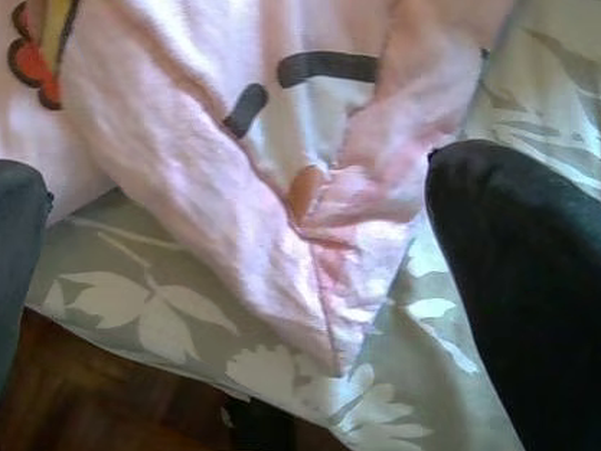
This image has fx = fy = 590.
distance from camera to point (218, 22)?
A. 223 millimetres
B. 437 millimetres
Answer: A
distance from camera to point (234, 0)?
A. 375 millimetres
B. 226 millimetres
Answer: B
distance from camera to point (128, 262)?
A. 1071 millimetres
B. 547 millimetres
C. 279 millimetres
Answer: C
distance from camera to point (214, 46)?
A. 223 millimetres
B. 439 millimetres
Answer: A
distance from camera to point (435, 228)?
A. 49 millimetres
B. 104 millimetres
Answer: B
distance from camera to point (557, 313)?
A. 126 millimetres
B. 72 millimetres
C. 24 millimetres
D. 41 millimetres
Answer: B
